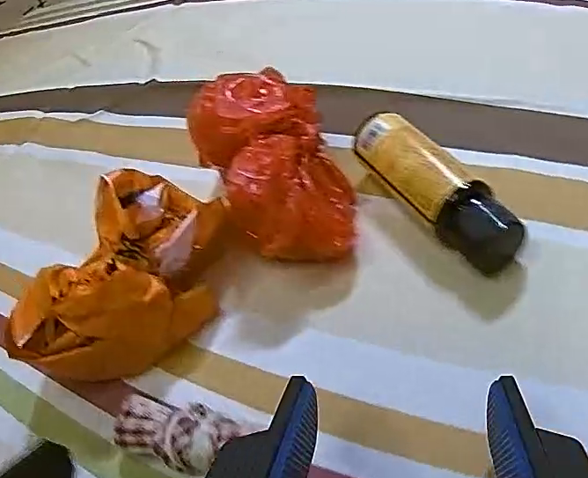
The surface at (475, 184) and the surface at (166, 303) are 10.2 centimetres apart.
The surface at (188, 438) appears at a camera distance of 13.6 centimetres.
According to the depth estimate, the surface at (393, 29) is 28.6 centimetres from the camera.
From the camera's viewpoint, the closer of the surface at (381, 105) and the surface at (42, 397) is the surface at (42, 397).
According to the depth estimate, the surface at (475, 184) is 16.1 centimetres from the camera.
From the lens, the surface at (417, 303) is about 16.1 centimetres away.
